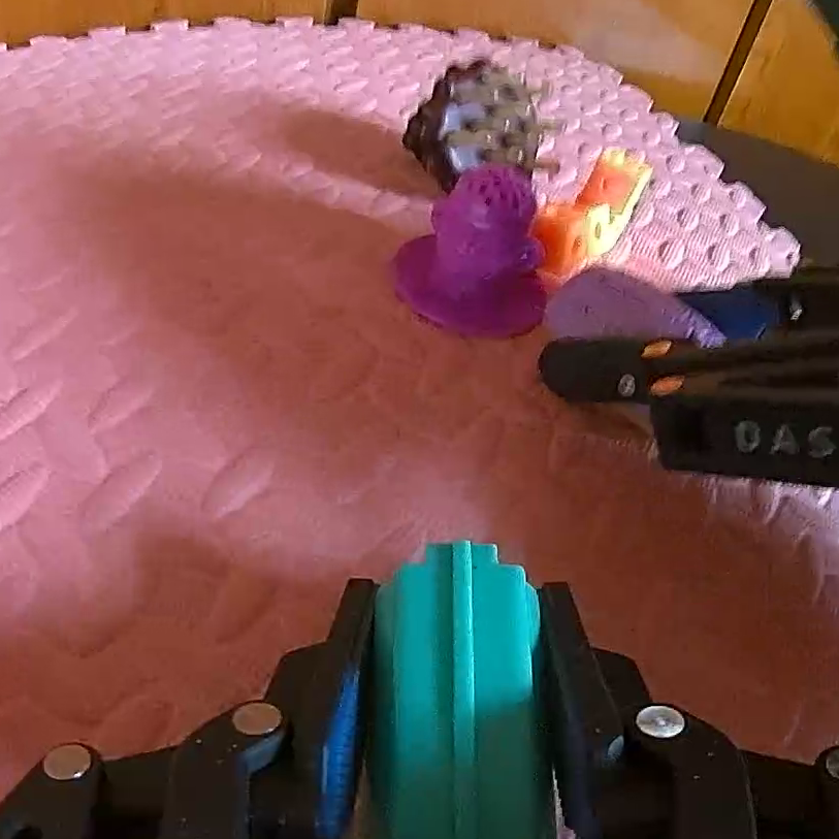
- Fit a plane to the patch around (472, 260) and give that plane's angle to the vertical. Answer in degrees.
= 7
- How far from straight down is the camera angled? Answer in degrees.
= 40
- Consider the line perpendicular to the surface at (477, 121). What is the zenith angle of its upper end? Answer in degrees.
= 56
